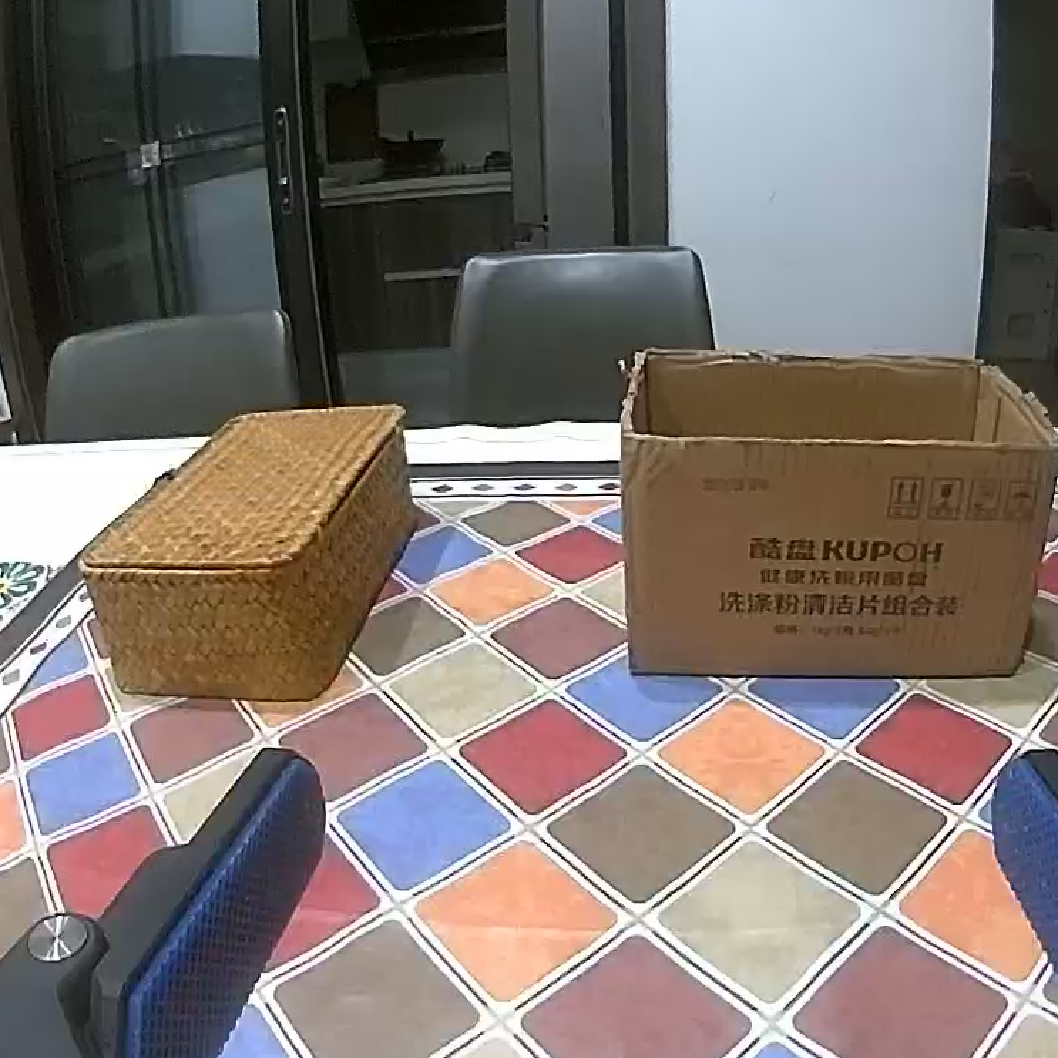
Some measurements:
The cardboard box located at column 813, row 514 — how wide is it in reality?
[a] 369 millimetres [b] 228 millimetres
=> b
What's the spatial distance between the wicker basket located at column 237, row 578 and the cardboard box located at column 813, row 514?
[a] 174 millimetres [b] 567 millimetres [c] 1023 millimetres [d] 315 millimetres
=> d
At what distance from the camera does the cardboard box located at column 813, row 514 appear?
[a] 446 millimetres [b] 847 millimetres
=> a
